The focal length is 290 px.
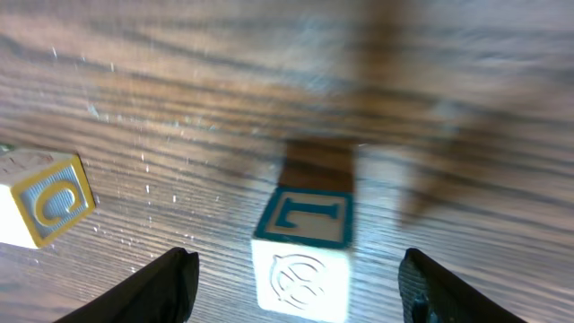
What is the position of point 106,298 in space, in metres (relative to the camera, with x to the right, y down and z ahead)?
(-0.039, 0.029, 0.062)

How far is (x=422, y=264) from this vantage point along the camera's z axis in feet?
0.262

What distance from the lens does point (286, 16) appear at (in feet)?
0.277

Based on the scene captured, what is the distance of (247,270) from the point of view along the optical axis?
0.134 meters

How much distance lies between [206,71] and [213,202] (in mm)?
53

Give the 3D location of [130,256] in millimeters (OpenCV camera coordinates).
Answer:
(-81, 49, 149)

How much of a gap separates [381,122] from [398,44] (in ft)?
0.075

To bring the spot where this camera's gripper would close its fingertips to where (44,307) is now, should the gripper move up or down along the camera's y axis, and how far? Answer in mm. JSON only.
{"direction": "down", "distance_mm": 64}

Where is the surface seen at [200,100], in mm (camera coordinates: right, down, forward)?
(-31, -22, 102)

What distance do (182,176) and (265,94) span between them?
0.166 feet

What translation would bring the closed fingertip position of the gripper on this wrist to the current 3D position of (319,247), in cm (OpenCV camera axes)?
(1.0, -1.0, -1.5)

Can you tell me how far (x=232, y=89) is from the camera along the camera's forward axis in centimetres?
9.8

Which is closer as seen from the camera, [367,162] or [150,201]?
[367,162]

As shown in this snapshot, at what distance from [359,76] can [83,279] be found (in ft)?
0.619

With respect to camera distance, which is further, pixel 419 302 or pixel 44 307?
pixel 44 307

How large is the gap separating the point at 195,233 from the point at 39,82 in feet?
0.287

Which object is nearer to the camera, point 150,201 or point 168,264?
point 168,264

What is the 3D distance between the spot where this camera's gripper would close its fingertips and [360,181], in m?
0.038

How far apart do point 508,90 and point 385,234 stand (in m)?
0.061

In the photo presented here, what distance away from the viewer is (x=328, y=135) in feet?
0.319

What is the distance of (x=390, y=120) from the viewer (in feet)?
0.297

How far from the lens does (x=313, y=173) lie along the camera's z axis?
0.105 meters

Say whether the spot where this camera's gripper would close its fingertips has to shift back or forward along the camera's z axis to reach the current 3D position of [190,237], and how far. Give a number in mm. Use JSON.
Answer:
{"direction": "forward", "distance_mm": 38}

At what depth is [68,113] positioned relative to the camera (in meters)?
0.118

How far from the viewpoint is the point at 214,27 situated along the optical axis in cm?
9.0

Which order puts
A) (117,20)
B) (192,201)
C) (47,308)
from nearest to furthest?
(117,20) < (192,201) < (47,308)

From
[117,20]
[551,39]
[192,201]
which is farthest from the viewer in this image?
[192,201]
